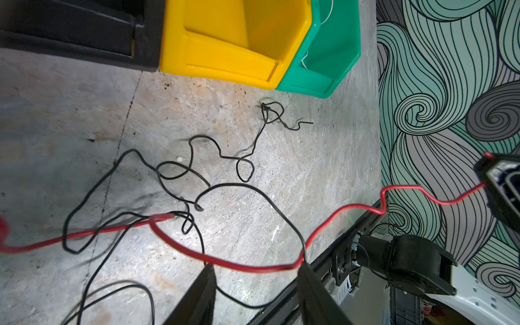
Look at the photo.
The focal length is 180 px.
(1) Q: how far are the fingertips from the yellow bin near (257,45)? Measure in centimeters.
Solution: approx 20.7 centimeters
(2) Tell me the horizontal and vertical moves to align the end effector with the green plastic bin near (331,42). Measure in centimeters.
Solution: The move is 11.1 centimeters right and 12.0 centimeters up.
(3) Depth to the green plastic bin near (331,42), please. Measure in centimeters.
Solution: Depth: 25.9 centimeters.
